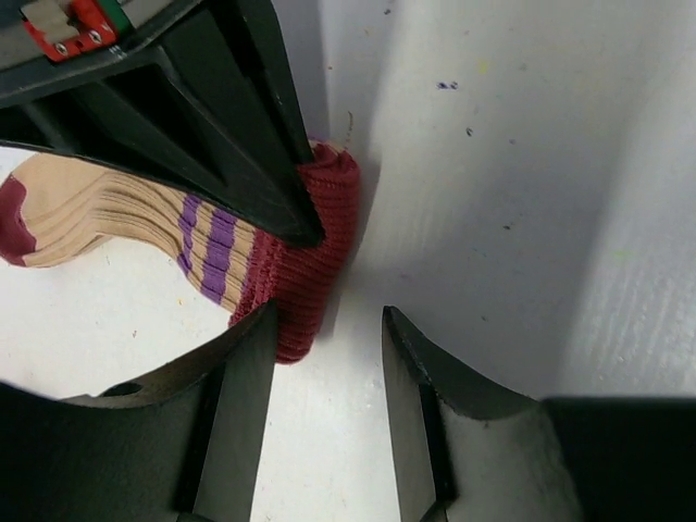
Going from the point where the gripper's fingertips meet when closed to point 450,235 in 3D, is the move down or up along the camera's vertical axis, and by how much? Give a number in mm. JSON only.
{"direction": "up", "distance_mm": 27}

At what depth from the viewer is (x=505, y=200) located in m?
0.125

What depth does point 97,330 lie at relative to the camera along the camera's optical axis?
286 mm

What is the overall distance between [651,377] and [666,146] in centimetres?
5.9

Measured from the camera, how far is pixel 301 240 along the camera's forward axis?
0.496ft

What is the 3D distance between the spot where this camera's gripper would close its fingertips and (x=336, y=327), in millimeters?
21

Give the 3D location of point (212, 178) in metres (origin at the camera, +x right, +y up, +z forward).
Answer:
(-0.042, 0.027, 0.135)

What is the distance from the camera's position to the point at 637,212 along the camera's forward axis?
107mm

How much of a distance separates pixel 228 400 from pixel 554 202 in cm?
9.9

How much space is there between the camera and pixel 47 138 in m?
0.126

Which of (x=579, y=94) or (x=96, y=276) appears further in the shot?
(x=96, y=276)

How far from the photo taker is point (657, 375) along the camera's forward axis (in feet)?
0.360

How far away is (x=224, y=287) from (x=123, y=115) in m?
0.083

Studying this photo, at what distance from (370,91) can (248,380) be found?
3.99 inches

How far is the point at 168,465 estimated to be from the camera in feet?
0.202

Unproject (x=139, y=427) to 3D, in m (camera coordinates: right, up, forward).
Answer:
(-0.026, -0.020, 0.053)

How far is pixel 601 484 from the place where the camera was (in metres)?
0.030

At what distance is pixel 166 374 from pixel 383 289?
0.281 ft

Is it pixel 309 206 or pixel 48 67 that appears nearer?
pixel 48 67

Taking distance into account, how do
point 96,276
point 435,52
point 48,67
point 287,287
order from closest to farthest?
point 48,67 → point 435,52 → point 287,287 → point 96,276

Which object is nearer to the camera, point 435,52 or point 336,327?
point 435,52

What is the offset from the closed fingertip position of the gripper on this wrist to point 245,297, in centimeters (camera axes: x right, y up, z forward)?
(-3.4, 0.4, 2.0)

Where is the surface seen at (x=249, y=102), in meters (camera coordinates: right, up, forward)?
(-0.027, 0.044, 0.117)

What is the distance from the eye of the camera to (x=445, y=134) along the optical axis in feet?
0.435

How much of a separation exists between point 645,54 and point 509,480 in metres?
0.109

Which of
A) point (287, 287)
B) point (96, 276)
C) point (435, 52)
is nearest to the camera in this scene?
point (435, 52)

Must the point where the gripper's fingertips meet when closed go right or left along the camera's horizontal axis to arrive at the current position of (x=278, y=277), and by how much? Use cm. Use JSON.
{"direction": "left", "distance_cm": 1.9}
